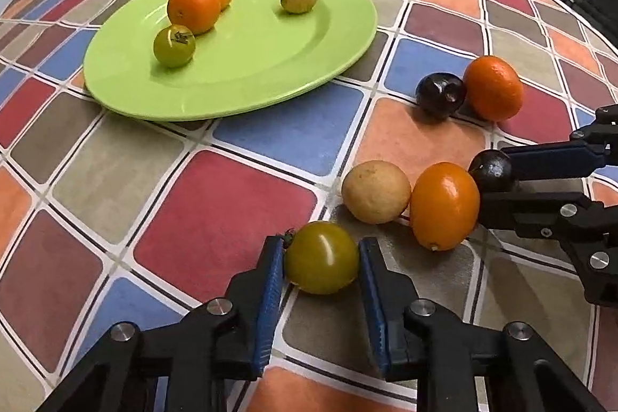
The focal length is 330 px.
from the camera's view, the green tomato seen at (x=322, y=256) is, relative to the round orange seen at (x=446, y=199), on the left.
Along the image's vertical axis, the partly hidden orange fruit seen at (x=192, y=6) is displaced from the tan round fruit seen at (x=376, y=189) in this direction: up.
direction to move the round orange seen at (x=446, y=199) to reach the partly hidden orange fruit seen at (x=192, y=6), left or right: left
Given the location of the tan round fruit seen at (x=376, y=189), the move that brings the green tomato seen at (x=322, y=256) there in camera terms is 0.021 m right, 0.022 m up and 0.017 m forward.
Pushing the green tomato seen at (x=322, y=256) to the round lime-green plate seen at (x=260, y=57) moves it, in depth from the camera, farther
